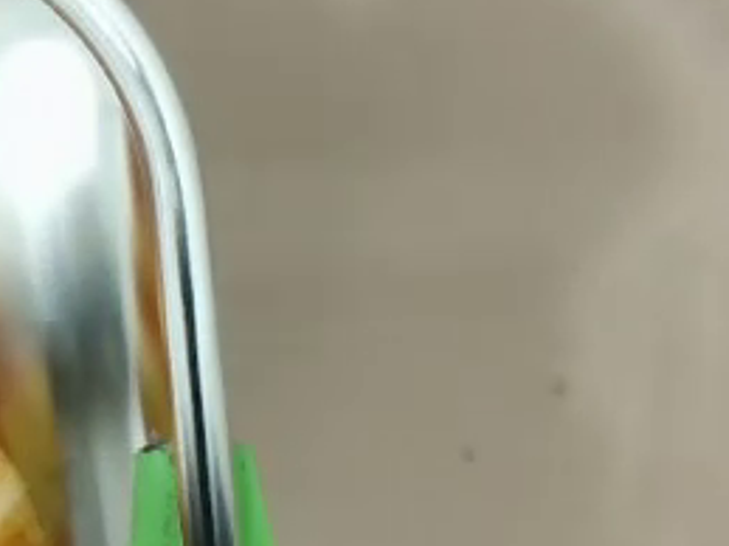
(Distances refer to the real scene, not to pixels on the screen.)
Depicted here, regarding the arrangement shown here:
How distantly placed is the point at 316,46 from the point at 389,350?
69mm

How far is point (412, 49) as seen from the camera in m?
0.21

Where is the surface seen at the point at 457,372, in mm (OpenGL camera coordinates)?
(21, -22, -230)

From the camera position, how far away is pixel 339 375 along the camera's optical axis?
228 mm

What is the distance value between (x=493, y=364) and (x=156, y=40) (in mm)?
103

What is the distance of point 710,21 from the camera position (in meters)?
0.22

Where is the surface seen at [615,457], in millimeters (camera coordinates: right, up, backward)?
(61, -44, -239)

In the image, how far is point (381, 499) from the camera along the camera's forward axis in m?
0.24

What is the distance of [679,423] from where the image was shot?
238mm

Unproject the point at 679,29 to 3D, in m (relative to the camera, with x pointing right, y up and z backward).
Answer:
(0.071, 0.054, -0.216)

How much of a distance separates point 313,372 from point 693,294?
0.09 m

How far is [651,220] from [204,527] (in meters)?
0.14

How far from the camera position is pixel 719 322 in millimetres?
233

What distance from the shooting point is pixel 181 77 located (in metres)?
0.21

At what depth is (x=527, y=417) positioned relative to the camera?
0.768 feet

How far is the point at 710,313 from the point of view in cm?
23.2

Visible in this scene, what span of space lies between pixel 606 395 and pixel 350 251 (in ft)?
0.23

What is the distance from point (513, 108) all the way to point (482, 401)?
0.07 metres
